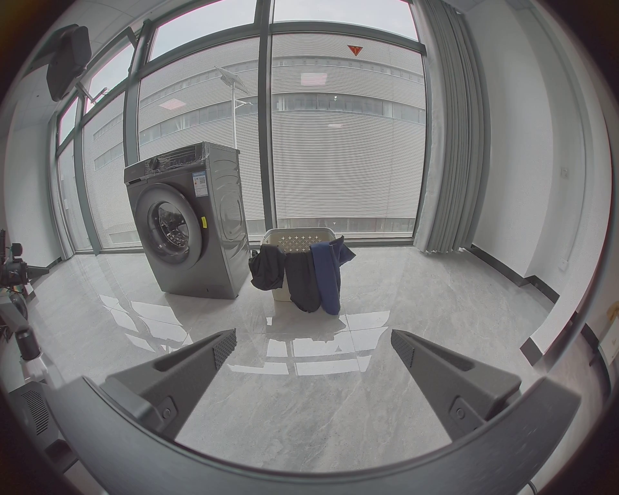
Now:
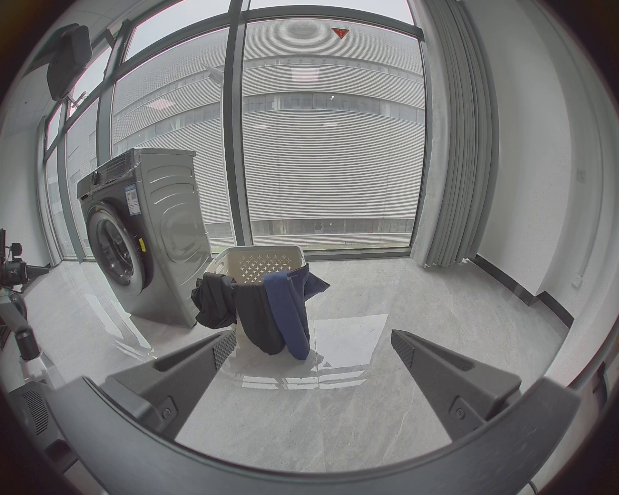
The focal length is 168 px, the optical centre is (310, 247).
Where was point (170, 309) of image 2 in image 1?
[218, 280]
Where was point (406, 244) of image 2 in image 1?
[409, 234]
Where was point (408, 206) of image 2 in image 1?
[410, 201]
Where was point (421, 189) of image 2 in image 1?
[422, 186]
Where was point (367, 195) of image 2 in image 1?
[376, 192]
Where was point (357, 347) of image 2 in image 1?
[376, 307]
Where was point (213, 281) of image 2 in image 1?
[270, 249]
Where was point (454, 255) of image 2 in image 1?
[451, 244]
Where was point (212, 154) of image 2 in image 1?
[244, 153]
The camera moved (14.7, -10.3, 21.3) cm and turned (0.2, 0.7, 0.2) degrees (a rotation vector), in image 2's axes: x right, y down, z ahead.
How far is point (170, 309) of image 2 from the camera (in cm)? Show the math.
Match in image 1: (218, 280)
Lens distortion: too large to triangulate
Depth by eye ~ 61.8 cm
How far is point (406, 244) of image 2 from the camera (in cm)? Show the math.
Match in image 1: (409, 234)
Lens distortion: too large to triangulate
Depth by eye ~ 143.3 cm
